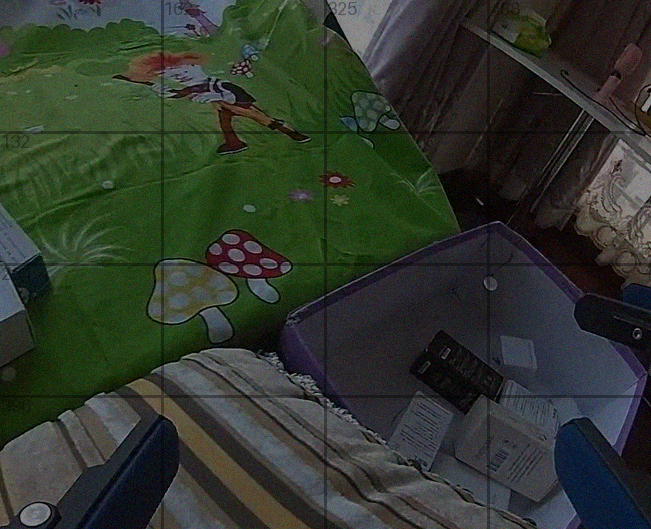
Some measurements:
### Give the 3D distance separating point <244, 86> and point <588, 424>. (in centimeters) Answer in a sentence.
The distance of point <244, 86> from point <588, 424> is about 54.8 cm.

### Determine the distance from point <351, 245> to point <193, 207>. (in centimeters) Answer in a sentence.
The vector from point <351, 245> to point <193, 207> has a length of 13.4 cm.

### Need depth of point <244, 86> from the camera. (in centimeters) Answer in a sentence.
Seen from the camera, point <244, 86> lies at a depth of 54.3 cm.

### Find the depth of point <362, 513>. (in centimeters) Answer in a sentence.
The scene depth at point <362, 513> is 14.7 cm.

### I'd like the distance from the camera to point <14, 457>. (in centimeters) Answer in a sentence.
The z-distance from the camera to point <14, 457> is 14.8 cm.

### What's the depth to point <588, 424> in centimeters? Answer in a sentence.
The camera is separated from point <588, 424> by 9.2 cm.

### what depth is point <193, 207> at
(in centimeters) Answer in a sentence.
The z-distance from the camera to point <193, 207> is 35.3 cm.

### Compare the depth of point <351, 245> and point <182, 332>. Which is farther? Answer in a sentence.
Depth comparison of point <351, 245> and point <182, 332>: the farther is point <351, 245>.

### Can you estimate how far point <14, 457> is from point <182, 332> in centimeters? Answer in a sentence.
The real-world distance between point <182, 332> and point <14, 457> is approximately 13.8 cm.

